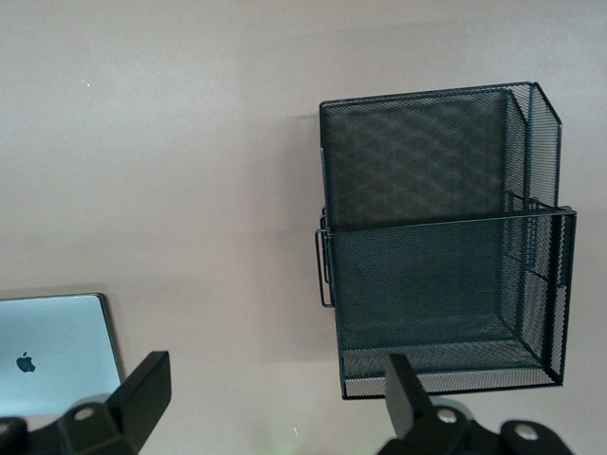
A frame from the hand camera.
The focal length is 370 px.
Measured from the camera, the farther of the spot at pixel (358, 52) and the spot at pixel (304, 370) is the spot at pixel (304, 370).
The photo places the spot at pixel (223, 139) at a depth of 0.506 meters.
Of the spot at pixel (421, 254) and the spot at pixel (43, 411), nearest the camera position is the spot at pixel (421, 254).
